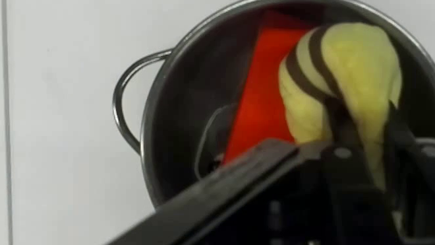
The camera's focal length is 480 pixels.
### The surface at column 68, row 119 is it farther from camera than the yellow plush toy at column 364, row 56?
yes

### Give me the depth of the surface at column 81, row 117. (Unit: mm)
It's about 262 mm away.

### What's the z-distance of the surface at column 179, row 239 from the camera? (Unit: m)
Estimated at 0.098 m.

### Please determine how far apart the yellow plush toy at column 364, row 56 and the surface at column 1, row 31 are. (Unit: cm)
Looks like 18.8 cm.

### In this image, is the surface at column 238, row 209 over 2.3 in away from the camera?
yes

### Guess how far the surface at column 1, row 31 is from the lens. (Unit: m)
0.258 m from the camera.

